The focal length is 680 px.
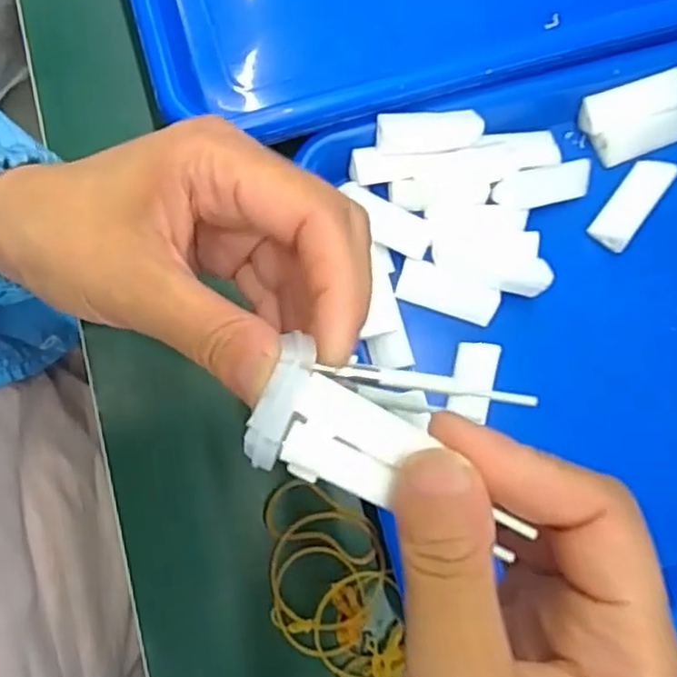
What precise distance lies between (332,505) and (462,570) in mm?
166

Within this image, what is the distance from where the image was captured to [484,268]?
0.325 m

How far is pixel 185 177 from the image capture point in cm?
18.6

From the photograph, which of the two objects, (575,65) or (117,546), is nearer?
(575,65)

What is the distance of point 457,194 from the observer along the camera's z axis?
0.328 m

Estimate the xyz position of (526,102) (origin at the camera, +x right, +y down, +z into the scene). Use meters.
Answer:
(0.090, -0.115, 0.335)

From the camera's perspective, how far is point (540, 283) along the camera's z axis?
0.316m

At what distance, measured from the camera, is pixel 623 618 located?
16.0cm

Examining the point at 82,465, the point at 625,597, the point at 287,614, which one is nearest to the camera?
the point at 625,597

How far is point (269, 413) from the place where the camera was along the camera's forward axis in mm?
175

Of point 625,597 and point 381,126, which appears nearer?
point 625,597

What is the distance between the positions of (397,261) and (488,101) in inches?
3.45

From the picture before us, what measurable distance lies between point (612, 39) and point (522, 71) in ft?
0.143

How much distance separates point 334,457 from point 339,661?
17.5cm

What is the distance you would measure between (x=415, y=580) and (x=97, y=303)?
0.110 m

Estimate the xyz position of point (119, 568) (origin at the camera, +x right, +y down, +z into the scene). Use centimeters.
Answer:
(-11.9, 12.4, 36.7)

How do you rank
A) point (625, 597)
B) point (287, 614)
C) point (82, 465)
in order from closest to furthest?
point (625, 597)
point (287, 614)
point (82, 465)

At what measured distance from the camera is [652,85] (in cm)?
33.9

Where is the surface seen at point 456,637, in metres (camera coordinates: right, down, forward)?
(0.025, 0.064, 0.153)

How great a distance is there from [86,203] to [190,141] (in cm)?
3.6

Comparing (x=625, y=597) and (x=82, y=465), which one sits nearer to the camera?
(x=625, y=597)

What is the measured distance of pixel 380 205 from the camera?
1.011ft

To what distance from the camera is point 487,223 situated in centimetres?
32.8
